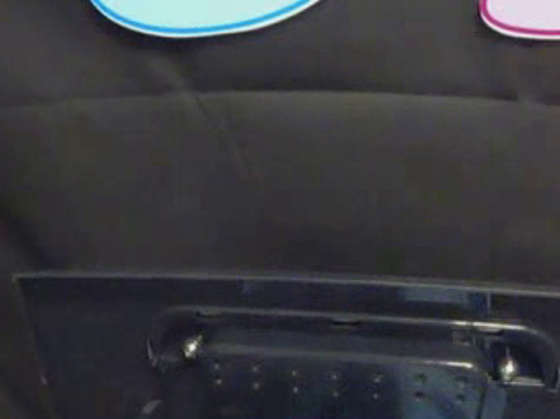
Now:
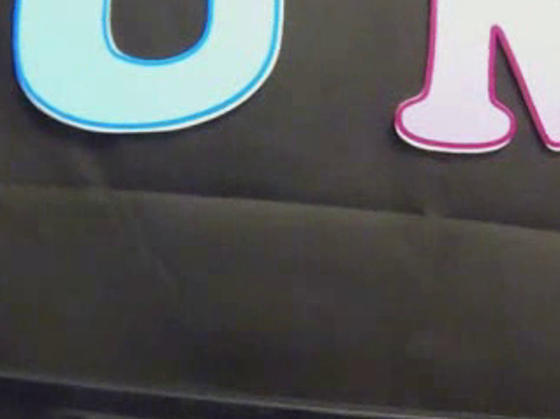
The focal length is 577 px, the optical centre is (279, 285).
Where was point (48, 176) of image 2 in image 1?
[129, 87]
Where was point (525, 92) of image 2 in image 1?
out of view
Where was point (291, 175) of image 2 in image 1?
[381, 68]
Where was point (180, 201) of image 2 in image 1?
[270, 101]
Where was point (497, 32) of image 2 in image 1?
out of view
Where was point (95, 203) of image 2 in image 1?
[183, 110]
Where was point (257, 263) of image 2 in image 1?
[354, 158]
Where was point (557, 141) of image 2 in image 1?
out of view
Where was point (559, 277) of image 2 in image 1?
out of view
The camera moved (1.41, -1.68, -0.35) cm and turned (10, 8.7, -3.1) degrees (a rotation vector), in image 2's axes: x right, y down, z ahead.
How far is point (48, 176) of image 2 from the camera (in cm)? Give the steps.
In image 1: (129, 87)
Lens distortion: too large to triangulate
Estimated depth ≈ 55.7 cm
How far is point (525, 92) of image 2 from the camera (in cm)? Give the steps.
In image 1: out of view, so can't triangulate
Estimated depth ≈ 49.4 cm
